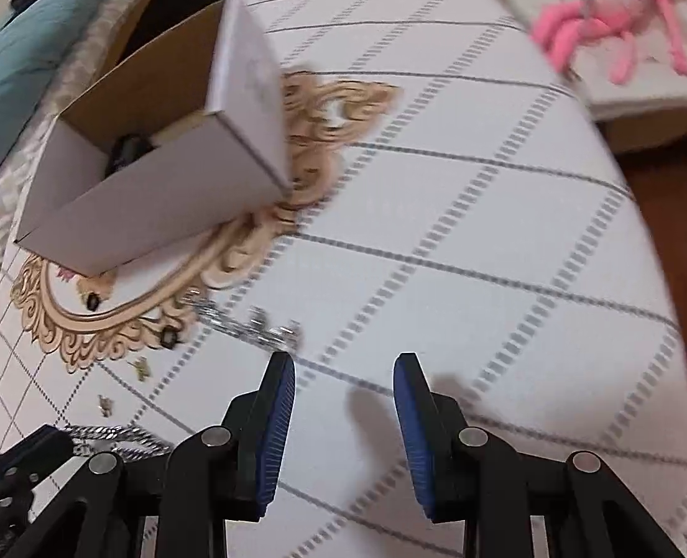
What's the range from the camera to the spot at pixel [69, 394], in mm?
213
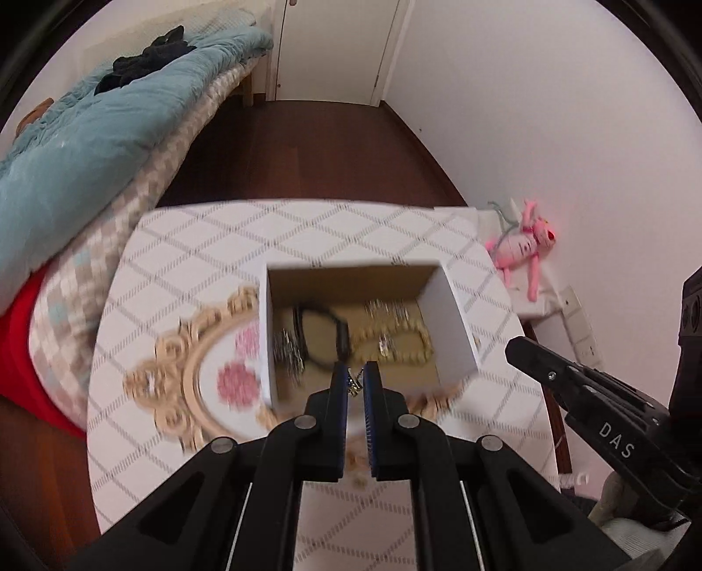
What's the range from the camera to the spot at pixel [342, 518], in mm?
182
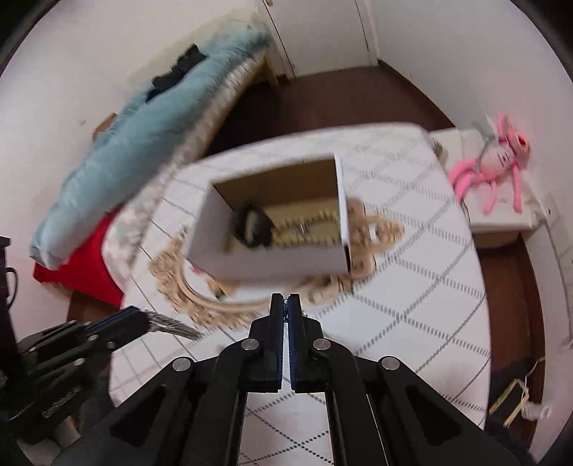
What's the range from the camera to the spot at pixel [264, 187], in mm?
289
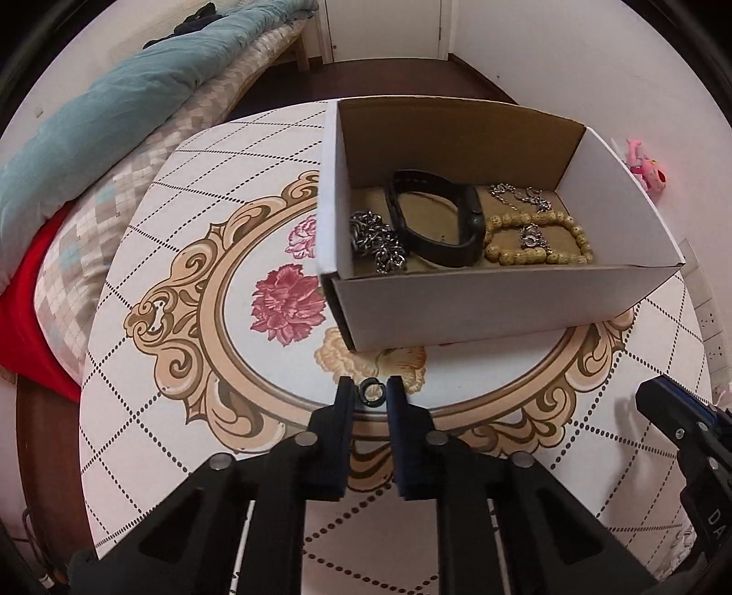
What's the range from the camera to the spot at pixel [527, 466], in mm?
61
